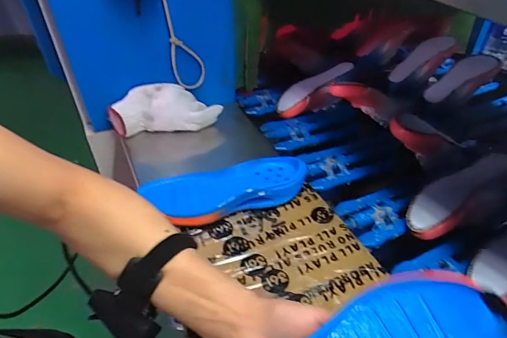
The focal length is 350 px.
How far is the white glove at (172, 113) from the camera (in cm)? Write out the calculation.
Opposite edges: (107, 115), (222, 105)
Actual span: about 20.9 cm
Span in the image = sqrt((222 - 107)^2 + (115 - 105)^2) = 115 px
Distance = focal length * actual span / span in the image = 350 * 20.9 / 115 = 63.6 cm
